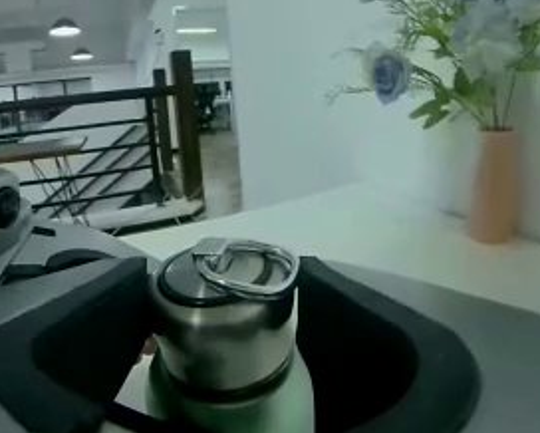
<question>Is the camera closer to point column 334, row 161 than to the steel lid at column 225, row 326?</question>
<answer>No</answer>
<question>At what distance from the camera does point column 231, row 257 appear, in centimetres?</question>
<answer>Approximately 10 cm</answer>
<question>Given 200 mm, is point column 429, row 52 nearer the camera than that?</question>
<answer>No</answer>
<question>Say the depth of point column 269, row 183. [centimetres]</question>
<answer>Approximately 92 cm</answer>
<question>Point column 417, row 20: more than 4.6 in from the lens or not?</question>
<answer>Yes</answer>
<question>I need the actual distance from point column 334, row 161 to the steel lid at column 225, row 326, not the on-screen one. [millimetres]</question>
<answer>Approximately 565 mm</answer>
